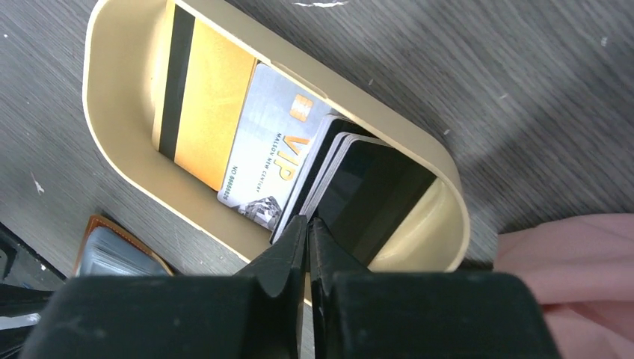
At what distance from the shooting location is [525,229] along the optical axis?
162 millimetres

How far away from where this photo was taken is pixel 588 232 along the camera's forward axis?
137 millimetres

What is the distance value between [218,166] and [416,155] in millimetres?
106

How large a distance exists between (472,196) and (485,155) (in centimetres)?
2.3

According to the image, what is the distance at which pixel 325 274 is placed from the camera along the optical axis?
80 mm

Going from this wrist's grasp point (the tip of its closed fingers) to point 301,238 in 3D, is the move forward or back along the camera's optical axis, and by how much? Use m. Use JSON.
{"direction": "back", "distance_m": 0.035}

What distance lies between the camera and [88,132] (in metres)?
0.23

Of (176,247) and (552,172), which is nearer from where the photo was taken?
(552,172)

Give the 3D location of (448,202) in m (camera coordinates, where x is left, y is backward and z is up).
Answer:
(-0.063, -0.150, -0.009)

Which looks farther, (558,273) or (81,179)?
(81,179)

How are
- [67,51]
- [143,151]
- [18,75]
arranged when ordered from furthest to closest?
[18,75]
[67,51]
[143,151]

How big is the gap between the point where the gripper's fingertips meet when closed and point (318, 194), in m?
0.02

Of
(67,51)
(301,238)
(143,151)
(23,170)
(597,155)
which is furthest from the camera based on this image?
(23,170)

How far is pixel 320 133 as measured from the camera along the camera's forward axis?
148 millimetres

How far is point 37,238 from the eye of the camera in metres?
0.33

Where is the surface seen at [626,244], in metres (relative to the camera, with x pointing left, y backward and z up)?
(-0.128, -0.131, -0.025)

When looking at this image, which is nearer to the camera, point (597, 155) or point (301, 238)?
point (301, 238)

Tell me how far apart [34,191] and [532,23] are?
38.0cm

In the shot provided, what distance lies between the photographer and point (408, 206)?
0.16 metres

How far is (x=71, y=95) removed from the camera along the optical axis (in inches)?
8.66

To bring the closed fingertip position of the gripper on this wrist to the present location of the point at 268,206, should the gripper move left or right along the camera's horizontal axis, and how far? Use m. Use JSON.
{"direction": "left", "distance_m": 0.021}

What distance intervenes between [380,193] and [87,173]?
0.23 m

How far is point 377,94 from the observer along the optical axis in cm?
15.6

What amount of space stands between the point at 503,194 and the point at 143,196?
23.8cm

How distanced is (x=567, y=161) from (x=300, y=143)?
0.12 meters

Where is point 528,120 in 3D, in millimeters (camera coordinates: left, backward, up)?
(-94, -140, 28)

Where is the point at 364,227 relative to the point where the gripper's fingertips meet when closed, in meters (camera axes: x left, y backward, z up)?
(-0.030, -0.020, -0.005)
